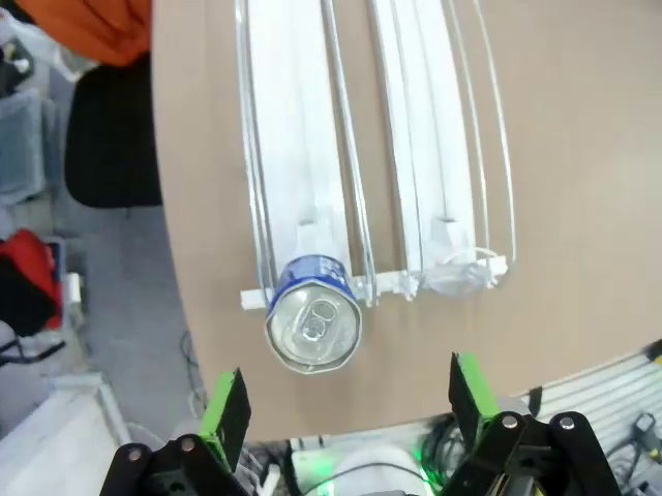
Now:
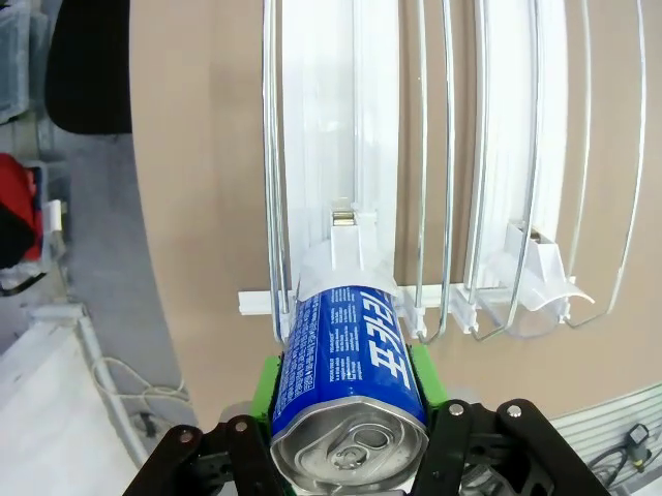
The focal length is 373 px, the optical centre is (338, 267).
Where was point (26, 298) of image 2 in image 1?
[46, 367]
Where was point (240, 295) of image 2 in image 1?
[242, 293]
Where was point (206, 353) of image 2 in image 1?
[219, 347]
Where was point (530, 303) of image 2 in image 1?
[443, 264]
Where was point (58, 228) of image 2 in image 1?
[77, 300]
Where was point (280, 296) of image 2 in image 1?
[271, 292]
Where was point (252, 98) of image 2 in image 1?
[241, 155]
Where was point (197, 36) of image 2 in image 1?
[200, 116]
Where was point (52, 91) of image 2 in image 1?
[69, 169]
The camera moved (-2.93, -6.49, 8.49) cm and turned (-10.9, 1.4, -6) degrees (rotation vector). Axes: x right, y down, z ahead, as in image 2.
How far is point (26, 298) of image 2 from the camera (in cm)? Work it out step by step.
Same point in image 1: (46, 367)
Lens distortion: too large to triangulate
Depth ~ 120.3 cm
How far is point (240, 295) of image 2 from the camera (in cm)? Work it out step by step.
Same point in image 1: (242, 293)
Lens distortion: small
With the camera's turn undone = (242, 293) rotated by (10.9, -1.4, 6) degrees = (233, 211)
Parallax in y = 211 - 295 = -84 px
Pixels from centre = 211 - 267 = -56 px
Depth = (focal length * move down - pixels from centre * move ahead) / parallax = (373 * (-6.49) - (-56) * 8.49) / (-84) = (-2420.77 - (-475.44)) / (-84) = -1945.33 / (-84) = 23.2 cm
